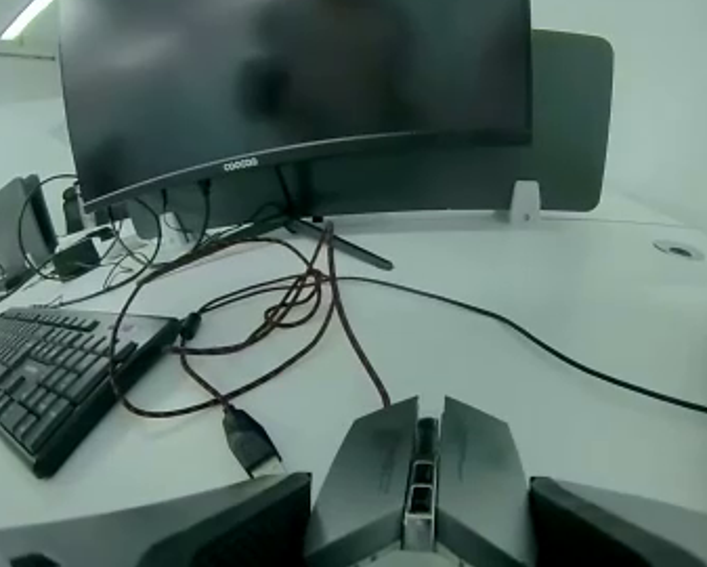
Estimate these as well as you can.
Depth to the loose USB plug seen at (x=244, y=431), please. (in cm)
It's roughly 14 centimetres from the lens.
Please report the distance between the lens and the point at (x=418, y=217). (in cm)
Somewhere near 48 centimetres.
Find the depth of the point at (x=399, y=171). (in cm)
Its depth is about 43 centimetres.
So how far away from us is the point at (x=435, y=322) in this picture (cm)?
It's about 21 centimetres away.
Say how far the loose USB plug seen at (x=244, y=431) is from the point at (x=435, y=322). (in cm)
14 centimetres or so.
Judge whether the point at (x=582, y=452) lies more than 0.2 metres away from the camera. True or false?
False
